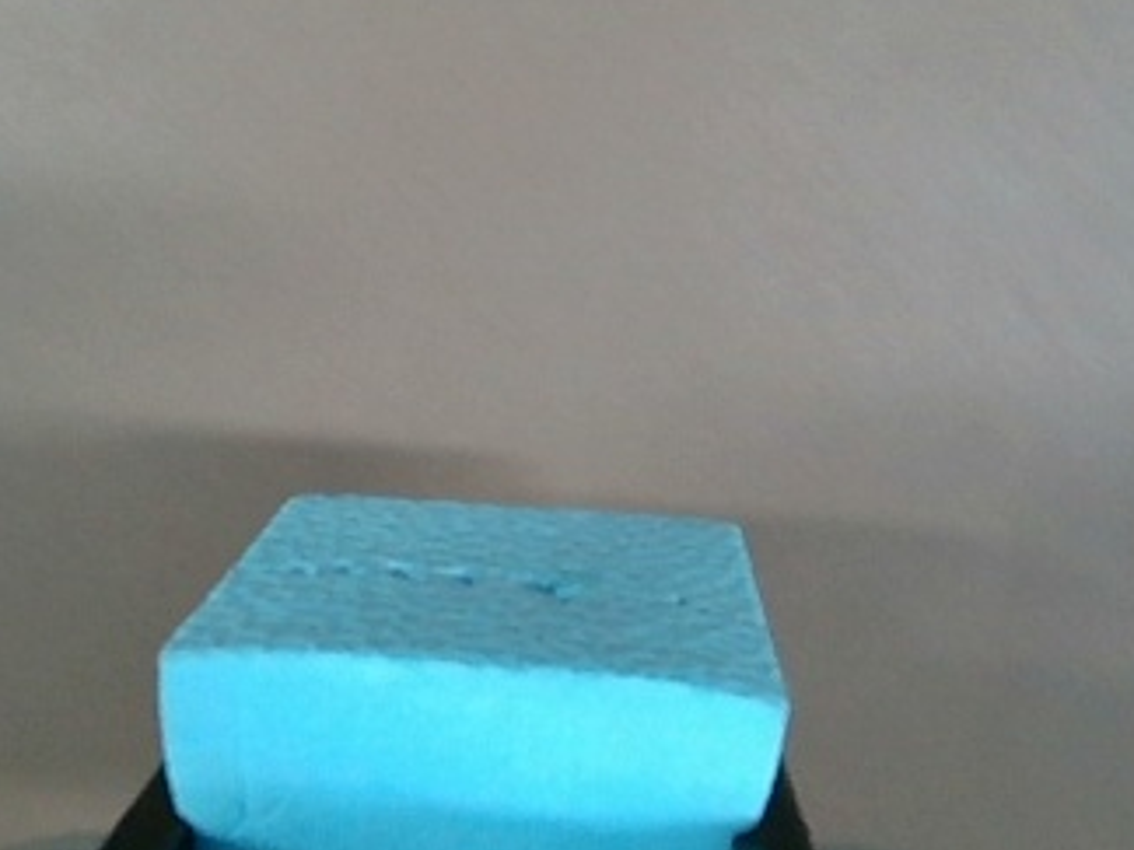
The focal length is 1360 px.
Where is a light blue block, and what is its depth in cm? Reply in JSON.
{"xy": [474, 736], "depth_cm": 12.2}
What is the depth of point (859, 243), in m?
0.254
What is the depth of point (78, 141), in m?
0.245
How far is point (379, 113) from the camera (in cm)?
24.7
